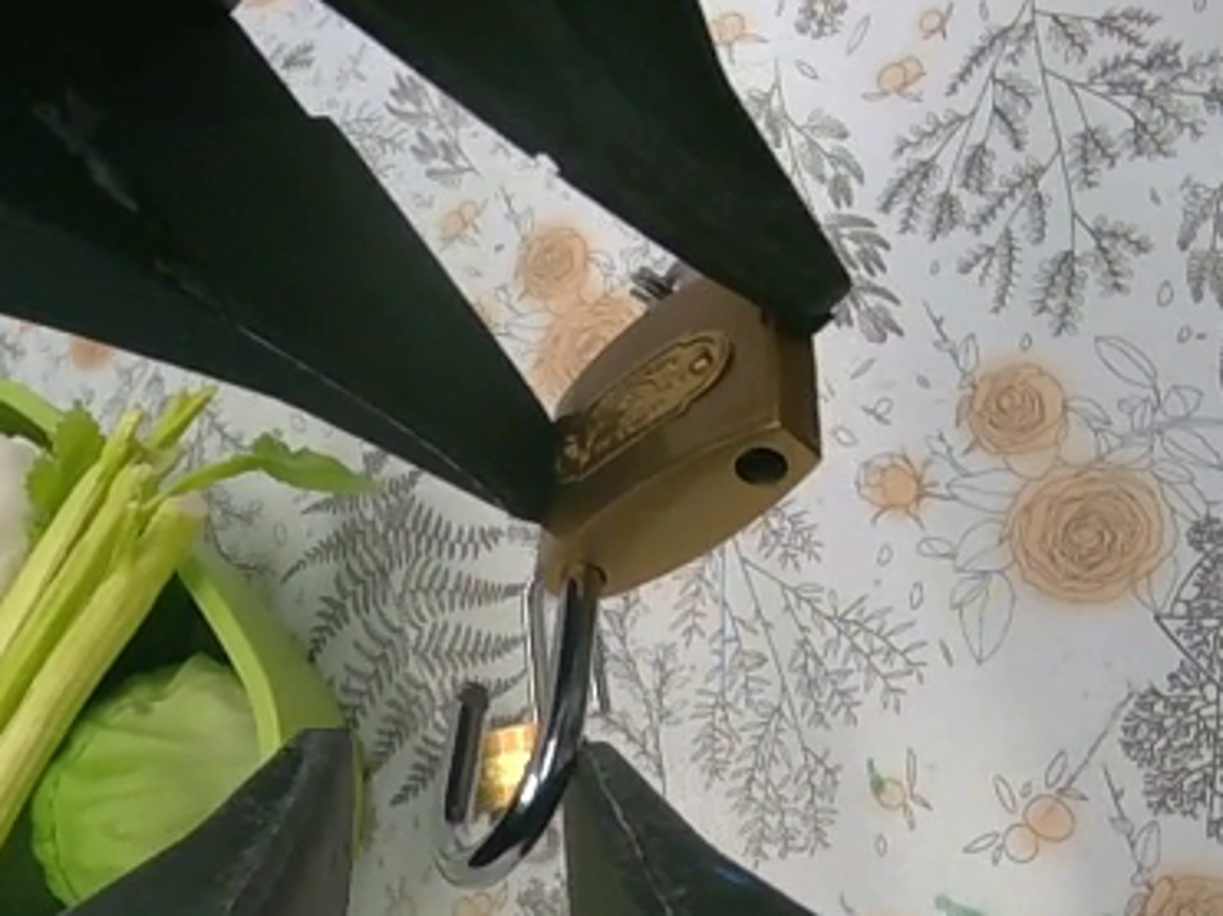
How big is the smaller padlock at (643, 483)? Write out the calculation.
Real size ≈ 3.8 cm
Opposite edges: (554, 588), (777, 328)
Size in pixels = √((777 − 554)² + (588 − 328)²) = 343 px
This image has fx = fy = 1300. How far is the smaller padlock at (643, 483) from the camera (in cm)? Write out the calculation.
Depth = focal length × real size ÷ size in pixels = 1300 × 3.8 ÷ 343 = 14.4 cm
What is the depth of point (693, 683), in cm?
40.2
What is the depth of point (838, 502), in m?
0.389
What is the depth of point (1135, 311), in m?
0.353
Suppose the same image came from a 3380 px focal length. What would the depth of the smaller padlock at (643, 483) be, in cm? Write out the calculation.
Depth = focal length × real size ÷ size in pixels = 3380 × 3.8 ÷ 343 = 37.4 cm
